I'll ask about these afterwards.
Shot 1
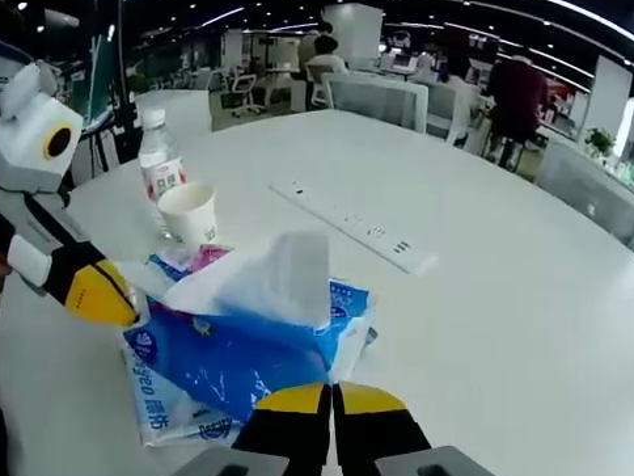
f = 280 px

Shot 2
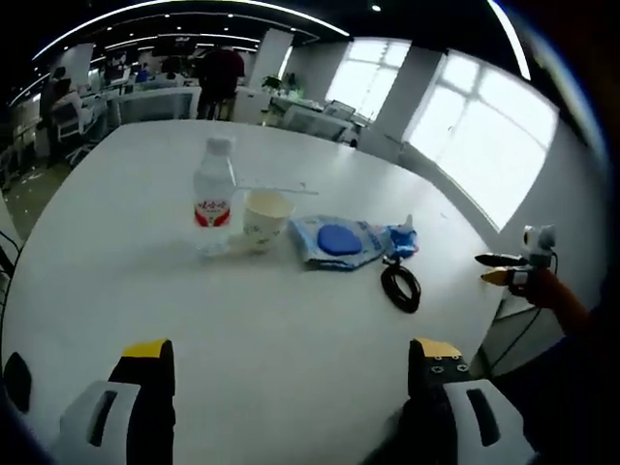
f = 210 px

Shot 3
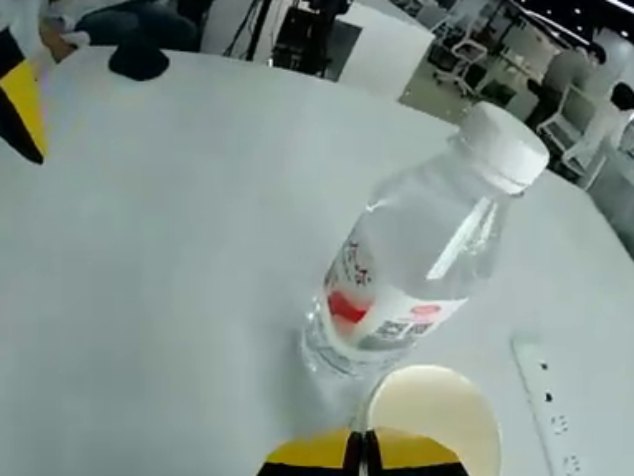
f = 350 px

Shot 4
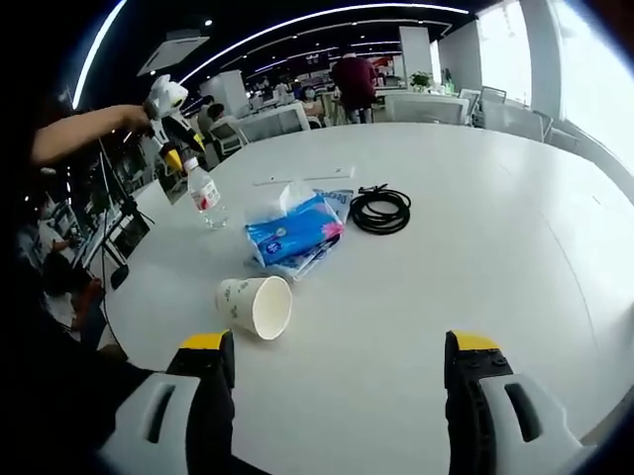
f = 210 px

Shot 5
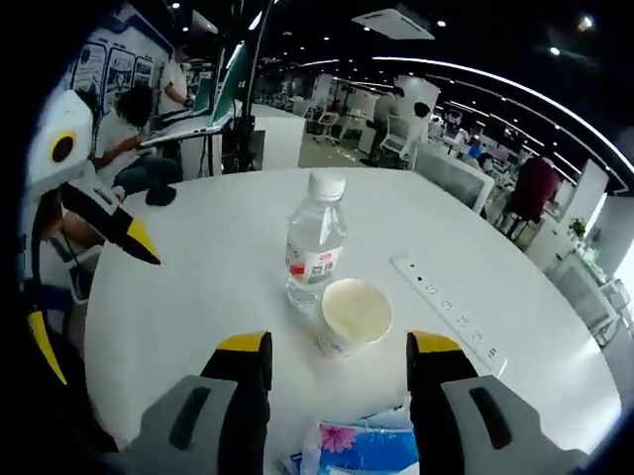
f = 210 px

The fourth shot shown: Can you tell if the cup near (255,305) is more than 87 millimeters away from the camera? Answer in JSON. {"answer": true}
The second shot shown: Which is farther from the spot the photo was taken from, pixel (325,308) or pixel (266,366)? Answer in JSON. {"answer": "pixel (325,308)"}
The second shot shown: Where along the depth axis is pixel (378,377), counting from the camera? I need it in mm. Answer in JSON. {"answer_mm": 239}
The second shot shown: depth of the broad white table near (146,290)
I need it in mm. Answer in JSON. {"answer_mm": 226}
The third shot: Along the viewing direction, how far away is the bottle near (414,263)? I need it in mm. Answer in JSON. {"answer_mm": 138}
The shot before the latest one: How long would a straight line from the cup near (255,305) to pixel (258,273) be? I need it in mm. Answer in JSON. {"answer_mm": 128}
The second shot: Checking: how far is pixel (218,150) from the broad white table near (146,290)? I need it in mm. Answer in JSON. {"answer_mm": 213}
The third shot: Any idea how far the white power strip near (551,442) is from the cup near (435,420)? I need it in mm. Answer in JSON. {"answer_mm": 204}
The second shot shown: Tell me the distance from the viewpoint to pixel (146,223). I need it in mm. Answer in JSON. {"answer_mm": 295}
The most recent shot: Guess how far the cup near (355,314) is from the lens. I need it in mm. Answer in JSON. {"answer_mm": 201}
